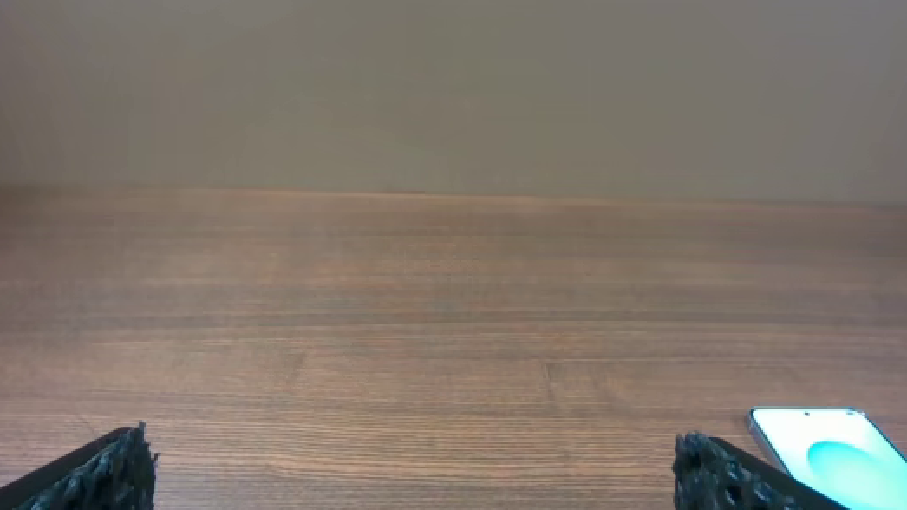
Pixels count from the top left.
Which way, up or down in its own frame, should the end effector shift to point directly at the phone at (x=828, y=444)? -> Down.
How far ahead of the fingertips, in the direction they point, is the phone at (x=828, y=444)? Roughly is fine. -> 17 cm.
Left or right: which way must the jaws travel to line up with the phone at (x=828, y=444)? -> Right.
